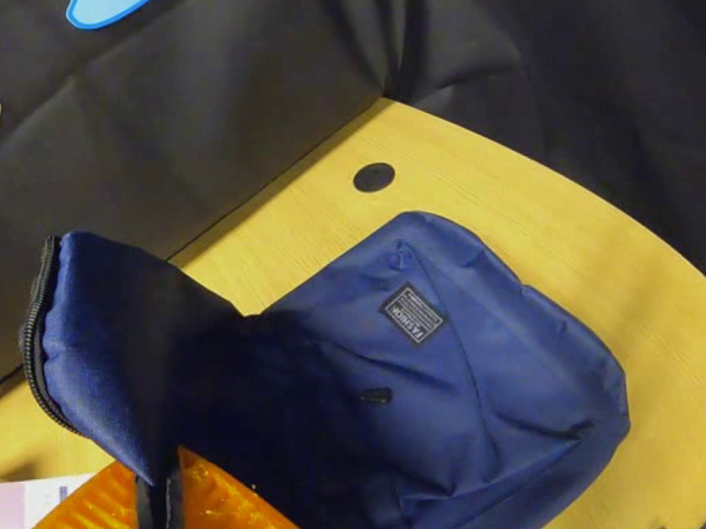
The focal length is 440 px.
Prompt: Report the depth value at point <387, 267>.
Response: 36.6 centimetres

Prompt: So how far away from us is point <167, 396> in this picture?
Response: 14.7 centimetres

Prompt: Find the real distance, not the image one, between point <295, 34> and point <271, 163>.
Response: 19.9 centimetres

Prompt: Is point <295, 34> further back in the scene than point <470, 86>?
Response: no

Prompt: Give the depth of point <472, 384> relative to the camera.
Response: 27.9 centimetres

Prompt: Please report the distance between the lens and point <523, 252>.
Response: 41.4 centimetres

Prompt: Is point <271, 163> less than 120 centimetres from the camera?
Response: yes

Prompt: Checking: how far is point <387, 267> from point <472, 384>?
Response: 13.5 centimetres

